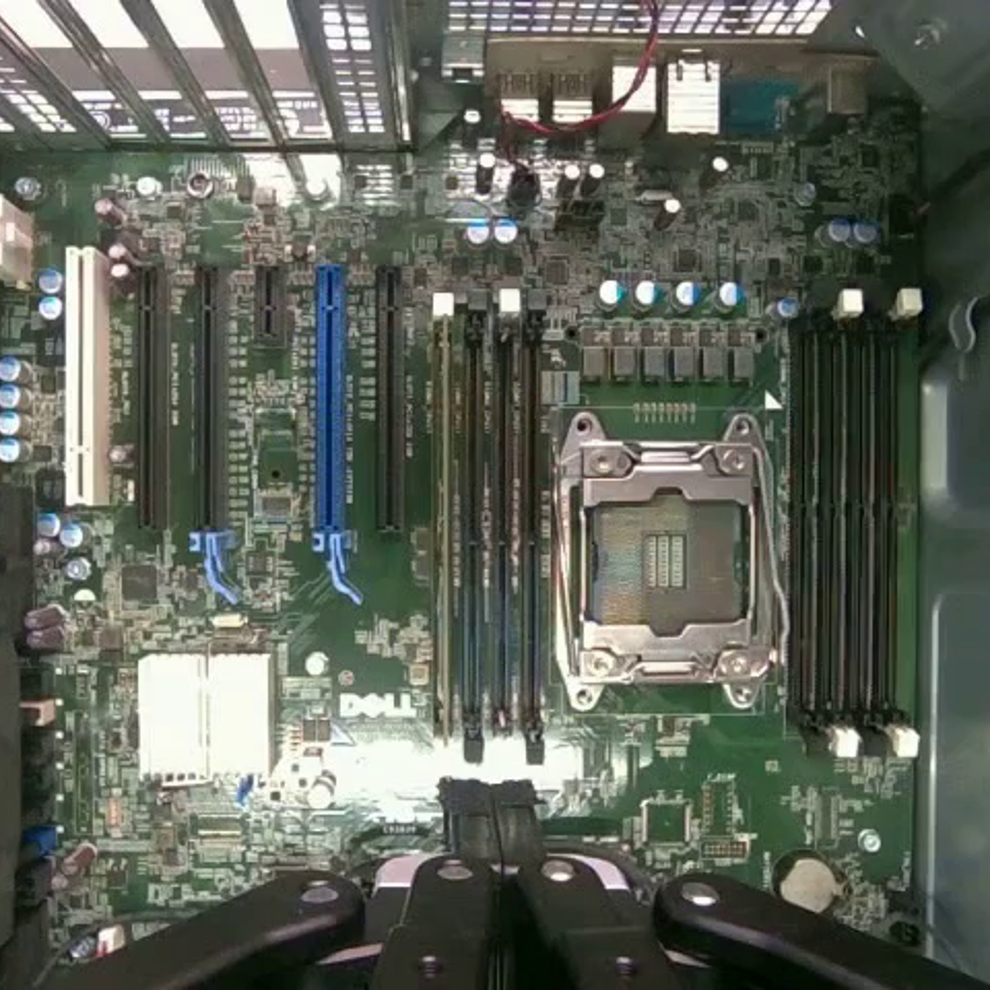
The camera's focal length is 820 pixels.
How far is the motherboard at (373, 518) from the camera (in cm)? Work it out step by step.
Actual size ≈ 30.5 cm
Opposite edges: (40, 519), (914, 517)
Size in pixels = sqrt((914 - 40)^2 + (519 - 517)^2) = 874 px
Distance from the camera = focal length * actual size / size in pixels = 820 * 30.5 / 874 = 28.6 cm
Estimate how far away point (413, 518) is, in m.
0.284
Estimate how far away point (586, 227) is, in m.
0.284
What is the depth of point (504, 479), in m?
0.283
